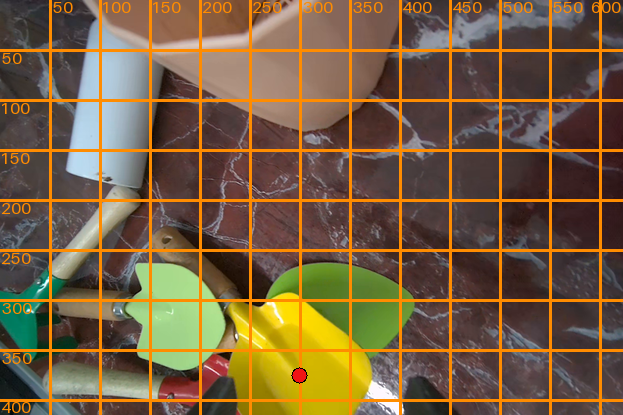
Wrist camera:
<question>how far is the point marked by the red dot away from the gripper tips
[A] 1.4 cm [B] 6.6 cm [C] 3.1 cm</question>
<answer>[B] 6.6 cm</answer>
